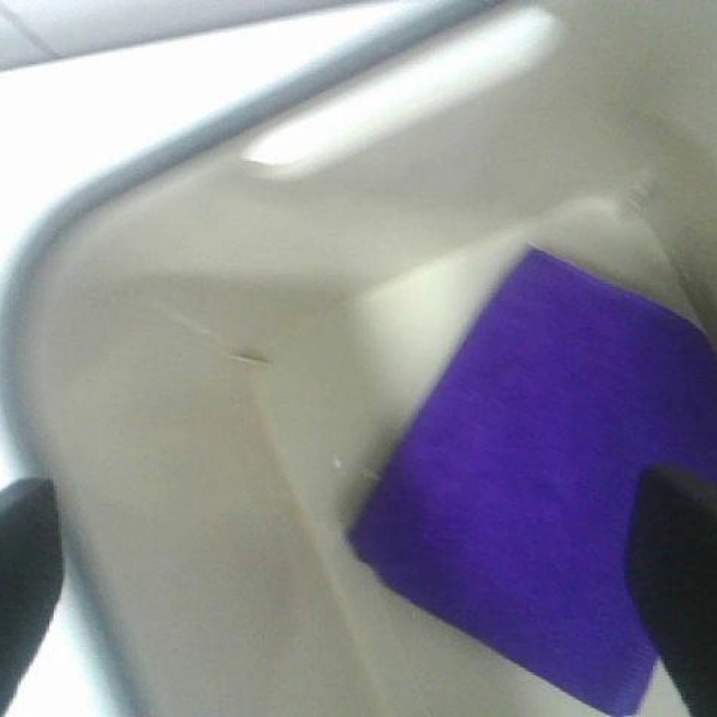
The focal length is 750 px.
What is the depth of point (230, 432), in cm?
31.9
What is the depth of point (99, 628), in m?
0.189
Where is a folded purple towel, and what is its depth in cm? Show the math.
Pixel: (560, 478)
Edges: (480, 640), (670, 312)
Size in the image = √((670 - 480)² + (640 - 312)²) = 379 px
Real size ≈ 16.8 cm
Distance = focal length × real size / size in the image = 750 × 16.8 / 379 = 33.2 cm
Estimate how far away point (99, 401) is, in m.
0.225
